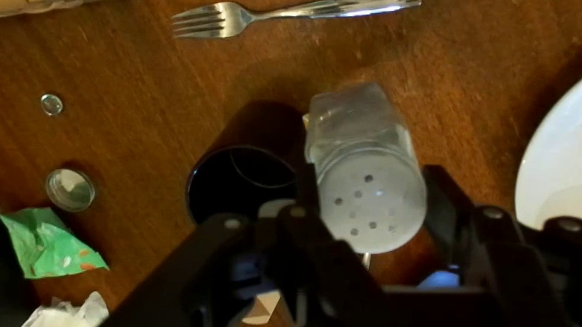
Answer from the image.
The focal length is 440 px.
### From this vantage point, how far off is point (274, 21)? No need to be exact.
32 centimeters

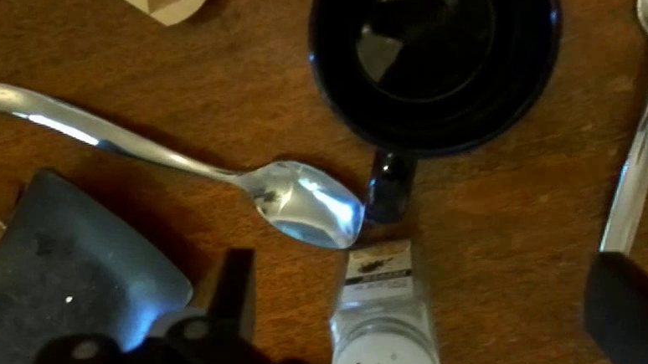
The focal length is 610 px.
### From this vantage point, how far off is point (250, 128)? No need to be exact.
31 centimeters

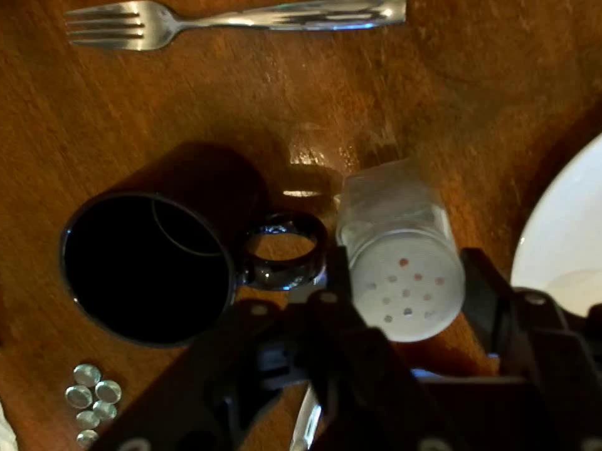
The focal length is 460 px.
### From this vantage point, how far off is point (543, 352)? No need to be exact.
9 centimeters

